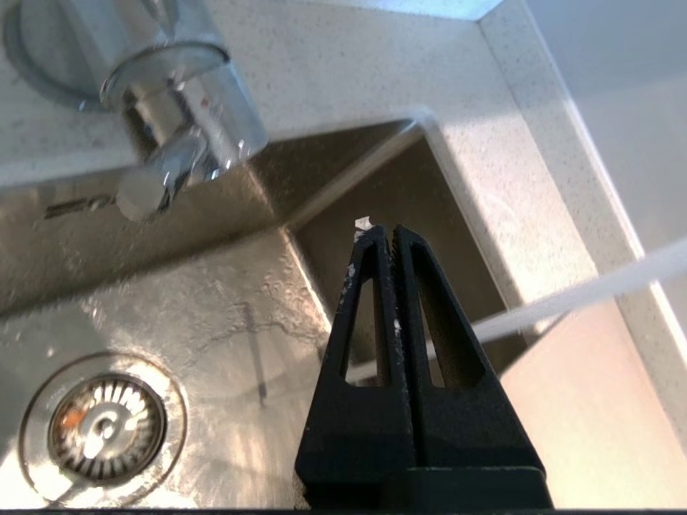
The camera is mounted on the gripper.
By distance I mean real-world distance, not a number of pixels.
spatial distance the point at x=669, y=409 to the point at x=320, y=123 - 49 cm
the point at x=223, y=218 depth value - 44 cm
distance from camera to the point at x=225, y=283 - 50 cm
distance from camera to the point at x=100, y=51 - 20 cm
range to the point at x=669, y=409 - 50 cm
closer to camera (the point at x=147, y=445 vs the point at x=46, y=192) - the point at x=46, y=192
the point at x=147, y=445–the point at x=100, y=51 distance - 33 cm
